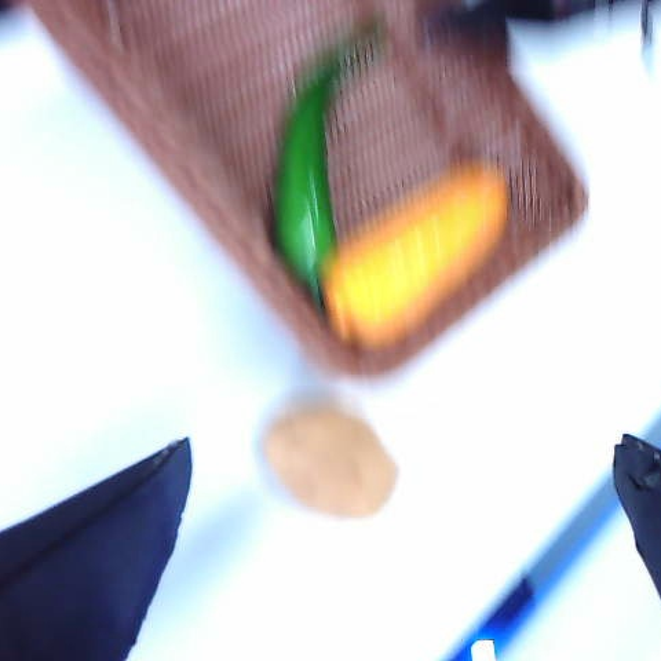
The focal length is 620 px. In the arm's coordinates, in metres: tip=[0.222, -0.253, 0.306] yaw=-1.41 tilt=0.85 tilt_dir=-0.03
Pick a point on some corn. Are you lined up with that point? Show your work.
Corn: pixel (417, 255)
Spot straight below the gripper: (308, 582)
Offset right in the picture ≈ 0.043 m
Offset up in the picture ≈ 0.168 m
Picture right, in the arm's axes = (cos(yaw), sin(yaw)) = (cos(-1.41), sin(-1.41)) = (0.160, -0.987)
Picture up, in the arm's axes = (-sin(yaw), cos(yaw)) = (0.987, 0.160)
Move = offset right * picture right + offset up * picture up = 0.043 * (0.160, -0.987) + 0.168 * (0.987, 0.160) = (0.173, -0.016) m
New position = tip + move = (0.222, -0.253) + (0.173, -0.016) = (0.395, -0.269) m
Length of the move = sqrt(0.173^2 + (-0.016)^2) = 0.174 m
Lined up (within 0.02 m)? 0.174 >= 0.02, so no
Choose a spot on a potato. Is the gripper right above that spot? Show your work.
Potato: pixel (331, 463)
Spot straight below the gripper: (308, 582)
Offset right in the picture ≈ 0.008 m
Offset up in the picture ≈ 0.068 m
Picture right, in the arm's axes = (cos(yaw), sin(yaw)) = (cos(-1.41), sin(-1.41)) = (0.160, -0.987)
Picture up, in the arm's axes = (-sin(yaw), cos(yaw)) = (0.987, 0.160)
Move = offset right * picture right + offset up * picture up = 0.008 * (0.160, -0.987) + 0.068 * (0.987, 0.160) = (0.068, 0.003) m
New position = tip + move = (0.222, -0.253) + (0.068, 0.003) = (0.290, -0.250) m
Length of the move = sqrt(0.068^2 + 0.003^2) = 0.068 m
Lined up (within 0.02 m)? 0.068 >= 0.02, so no
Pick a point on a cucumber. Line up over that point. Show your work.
Cucumber: pixel (307, 179)
Spot straight below the gripper: (308, 582)
Offset right in the picture ≈ -0.023 m
Offset up in the picture ≈ 0.207 m
Picture right, in the arm's axes = (cos(yaw), sin(yaw)) = (cos(-1.41), sin(-1.41)) = (0.160, -0.987)
Picture up, in the arm's axes = (-sin(yaw), cos(yaw)) = (0.987, 0.160)
Move = offset right * picture right + offset up * picture up = -0.023 * (0.160, -0.987) + 0.207 * (0.987, 0.160) = (0.201, 0.056) m
New position = tip + move = (0.222, -0.253) + (0.201, 0.056) = (0.423, -0.197) m
Length of the move = sqrt(0.201^2 + 0.056^2) = 0.209 m
Lined up already (within 0.02 m)? 0.209 >= 0.02, so no
